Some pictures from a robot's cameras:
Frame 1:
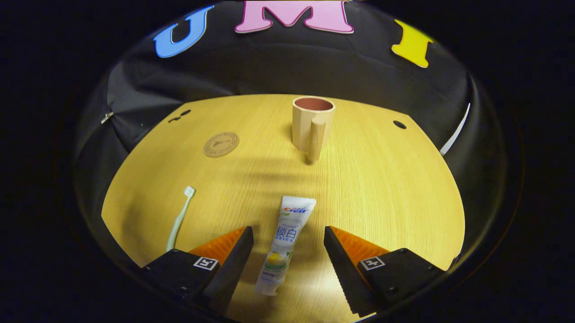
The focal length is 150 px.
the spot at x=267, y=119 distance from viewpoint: 38 centimeters
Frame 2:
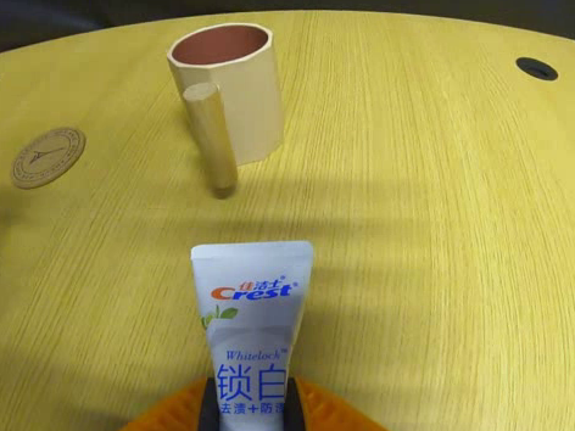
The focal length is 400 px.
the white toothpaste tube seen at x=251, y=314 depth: 14 centimeters
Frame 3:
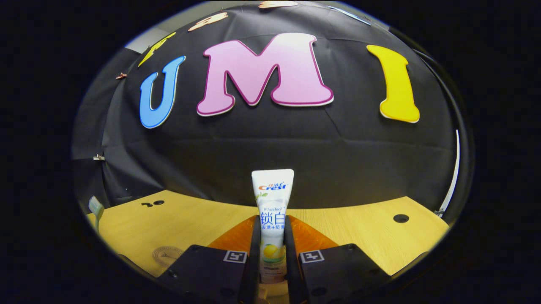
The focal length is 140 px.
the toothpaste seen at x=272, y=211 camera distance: 12 centimeters
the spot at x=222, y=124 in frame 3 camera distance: 34 centimeters
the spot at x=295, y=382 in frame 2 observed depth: 14 centimeters
